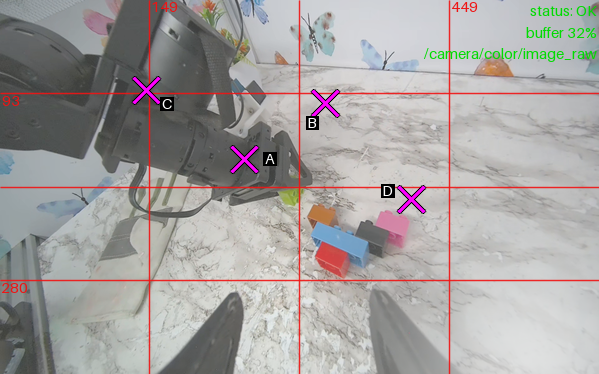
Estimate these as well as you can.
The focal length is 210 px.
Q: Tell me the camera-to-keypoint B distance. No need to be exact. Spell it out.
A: forty-five centimetres
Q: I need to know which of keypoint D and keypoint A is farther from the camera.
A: keypoint D
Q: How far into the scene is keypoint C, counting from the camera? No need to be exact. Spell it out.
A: fourteen centimetres
